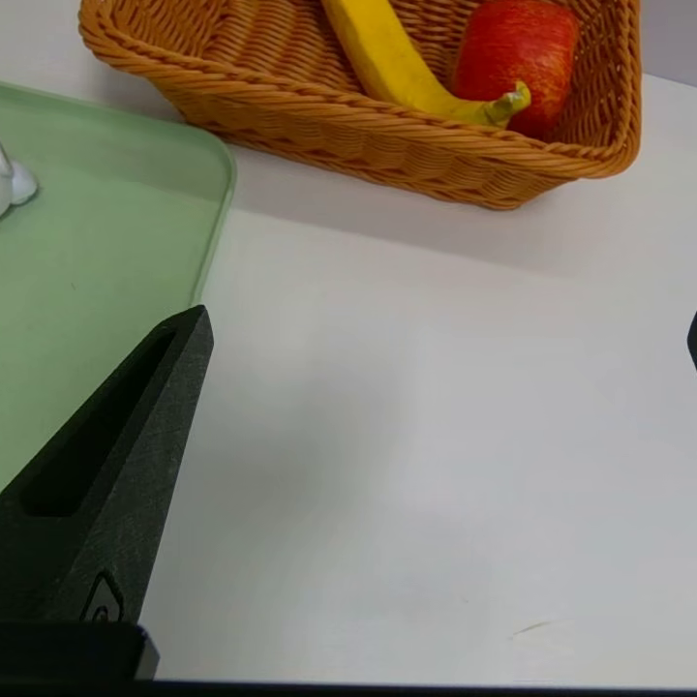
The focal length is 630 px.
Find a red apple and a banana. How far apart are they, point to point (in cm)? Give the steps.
Red apple: at (520, 42), depth ≈ 34.4 cm
Banana: at (400, 80), depth ≈ 37.6 cm
Difference in the image plane ≈ 6.6 cm
Depth difference = 37.6 - 34.4 = 3.2 cm
Total distance = √(difference in the image plane² + depth difference²) = √(6.6² + 3.2²) = 7.3 cm
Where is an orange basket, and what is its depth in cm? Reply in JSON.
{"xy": [275, 103], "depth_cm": 30.2}
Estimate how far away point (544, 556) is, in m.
0.319
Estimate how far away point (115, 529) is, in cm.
7.8
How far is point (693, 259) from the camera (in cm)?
41.6
